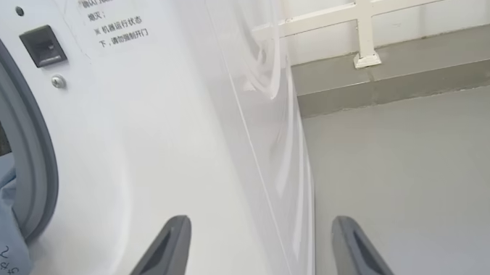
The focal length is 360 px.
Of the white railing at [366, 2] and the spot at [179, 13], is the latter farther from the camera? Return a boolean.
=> False
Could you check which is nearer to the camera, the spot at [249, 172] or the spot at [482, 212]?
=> The spot at [249, 172].
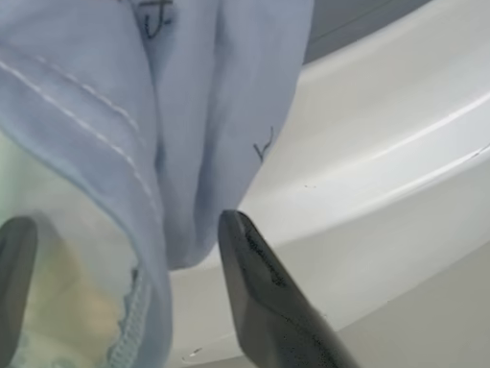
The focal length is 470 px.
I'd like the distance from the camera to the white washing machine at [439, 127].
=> About 17.6 centimeters.
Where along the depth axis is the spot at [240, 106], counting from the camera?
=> About 9.8 centimeters.
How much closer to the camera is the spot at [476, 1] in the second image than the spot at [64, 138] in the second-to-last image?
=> 10.9 centimeters.
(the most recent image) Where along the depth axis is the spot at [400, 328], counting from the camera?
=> About 48.4 centimeters.
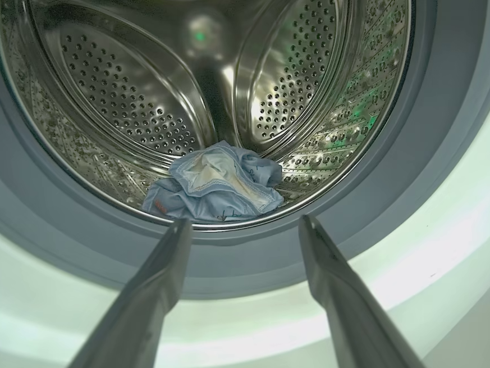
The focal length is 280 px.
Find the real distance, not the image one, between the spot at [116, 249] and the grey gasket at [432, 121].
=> About 23.6 centimeters.
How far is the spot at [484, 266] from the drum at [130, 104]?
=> About 49.2 centimeters.
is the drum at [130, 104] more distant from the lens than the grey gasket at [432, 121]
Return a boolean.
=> True
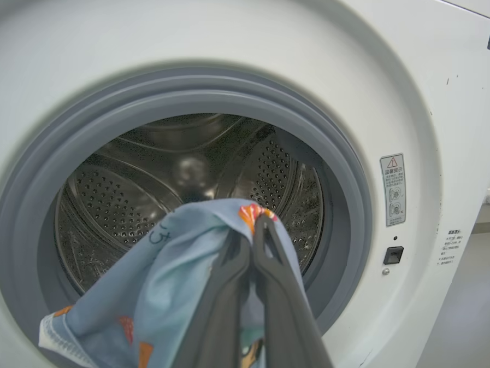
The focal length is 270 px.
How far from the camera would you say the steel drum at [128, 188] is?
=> About 50.5 centimeters.
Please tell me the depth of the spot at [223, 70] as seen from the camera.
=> About 17.4 centimeters.
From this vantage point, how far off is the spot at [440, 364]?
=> About 62.5 centimeters.
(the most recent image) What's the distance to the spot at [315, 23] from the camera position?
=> About 17.4 centimeters.
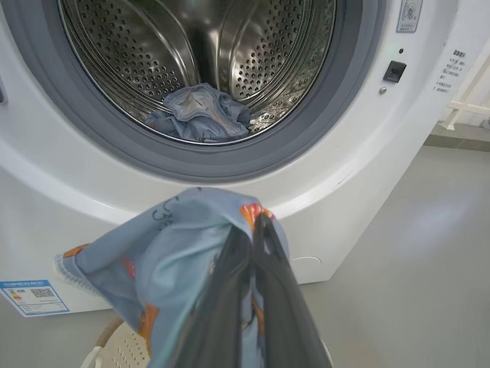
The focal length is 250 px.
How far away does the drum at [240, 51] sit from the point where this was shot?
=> About 50.1 centimeters.
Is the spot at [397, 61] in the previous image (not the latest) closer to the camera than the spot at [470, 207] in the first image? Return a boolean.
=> True
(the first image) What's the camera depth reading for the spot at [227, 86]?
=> About 22.2 centimeters.
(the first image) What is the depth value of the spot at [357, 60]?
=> About 92.5 centimeters.
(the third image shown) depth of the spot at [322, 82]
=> About 45.0 centimeters.
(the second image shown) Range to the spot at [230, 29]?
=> About 9.7 centimeters.
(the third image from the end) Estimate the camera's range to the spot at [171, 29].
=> About 37.3 centimeters.
